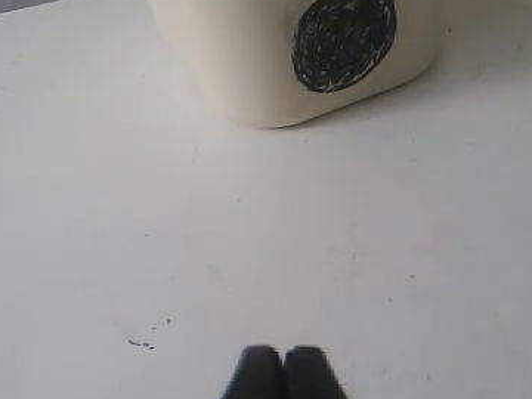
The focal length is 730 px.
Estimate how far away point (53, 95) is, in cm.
54.3
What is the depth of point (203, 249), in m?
0.374
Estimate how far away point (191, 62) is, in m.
0.474
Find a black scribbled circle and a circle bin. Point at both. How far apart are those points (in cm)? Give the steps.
Black scribbled circle: at (345, 34), depth ~ 41.9 cm
Circle bin: at (285, 42), depth ~ 40.8 cm
Gap across the image ~ 3.5 cm
Depth gap = 41.9 - 40.8 = 1.1 cm
Distance = sqrt(gap across the image**2 + depth gap**2) = sqrt(3.5**2 + 1.1**2) = 3.7 cm
